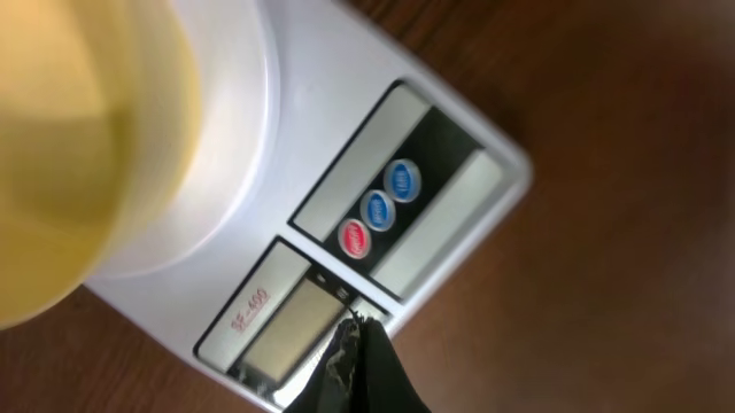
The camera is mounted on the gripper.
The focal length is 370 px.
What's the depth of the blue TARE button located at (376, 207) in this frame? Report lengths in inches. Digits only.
5.5

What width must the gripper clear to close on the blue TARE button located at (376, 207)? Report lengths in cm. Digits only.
1.2

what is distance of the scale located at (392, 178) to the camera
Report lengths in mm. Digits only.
136

